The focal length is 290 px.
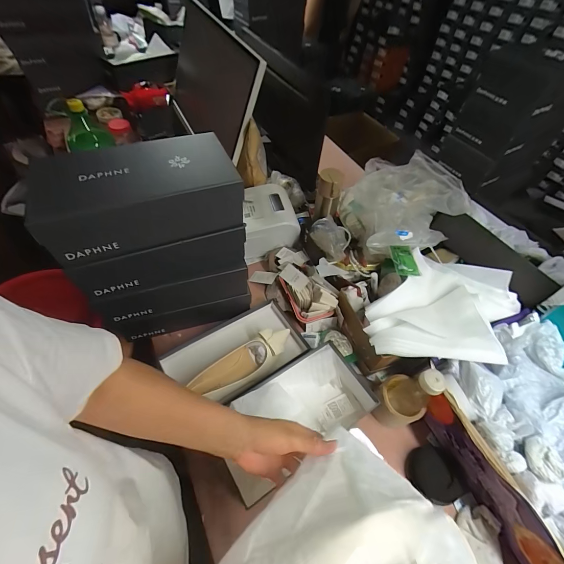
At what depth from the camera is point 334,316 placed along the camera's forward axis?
2.341ft

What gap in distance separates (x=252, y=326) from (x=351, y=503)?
455 mm

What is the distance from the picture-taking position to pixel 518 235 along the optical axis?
683mm

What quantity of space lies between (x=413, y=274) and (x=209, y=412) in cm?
48.8

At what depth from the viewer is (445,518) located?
0.324 metres

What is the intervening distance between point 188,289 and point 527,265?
0.767 meters

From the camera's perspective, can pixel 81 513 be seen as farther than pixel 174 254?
No

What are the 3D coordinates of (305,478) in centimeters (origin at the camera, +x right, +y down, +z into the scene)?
(2.7, 22.3, 33.1)

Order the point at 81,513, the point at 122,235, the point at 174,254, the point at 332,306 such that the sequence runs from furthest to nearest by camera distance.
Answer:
the point at 332,306
the point at 174,254
the point at 122,235
the point at 81,513

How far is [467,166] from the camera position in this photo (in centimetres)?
81.3

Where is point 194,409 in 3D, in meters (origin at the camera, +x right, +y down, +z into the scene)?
(-0.109, 0.160, 0.364)

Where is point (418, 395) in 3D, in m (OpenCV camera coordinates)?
(0.251, 0.208, 0.536)

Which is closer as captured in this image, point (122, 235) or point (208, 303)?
point (122, 235)

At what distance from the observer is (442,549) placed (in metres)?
0.301

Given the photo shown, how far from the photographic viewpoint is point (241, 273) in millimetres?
607

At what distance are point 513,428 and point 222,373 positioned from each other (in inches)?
21.31

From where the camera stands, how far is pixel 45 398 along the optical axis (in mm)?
245

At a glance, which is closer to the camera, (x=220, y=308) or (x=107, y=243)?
(x=107, y=243)

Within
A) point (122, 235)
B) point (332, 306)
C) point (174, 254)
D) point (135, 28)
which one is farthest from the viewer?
point (135, 28)

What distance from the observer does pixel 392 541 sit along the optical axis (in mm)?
286

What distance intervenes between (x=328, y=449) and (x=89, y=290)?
18.10 inches

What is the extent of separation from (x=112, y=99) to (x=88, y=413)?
1.093 m

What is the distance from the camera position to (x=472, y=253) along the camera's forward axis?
0.736 meters
